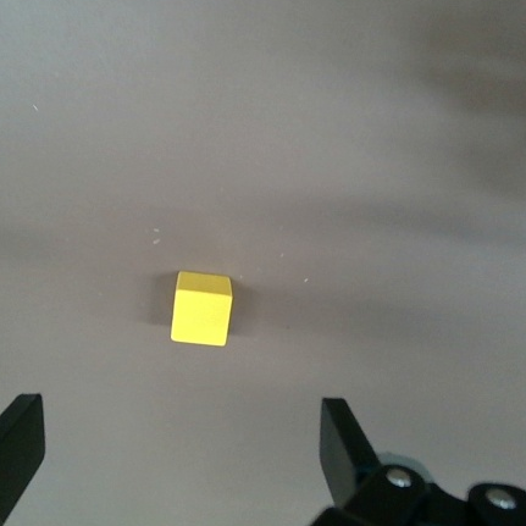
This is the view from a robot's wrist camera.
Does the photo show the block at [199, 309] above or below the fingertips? Above.
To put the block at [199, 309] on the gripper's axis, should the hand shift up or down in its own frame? Down.
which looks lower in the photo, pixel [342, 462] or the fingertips Pixel [342, 462].
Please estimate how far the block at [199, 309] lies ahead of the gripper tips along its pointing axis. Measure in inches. About 9.7 inches.
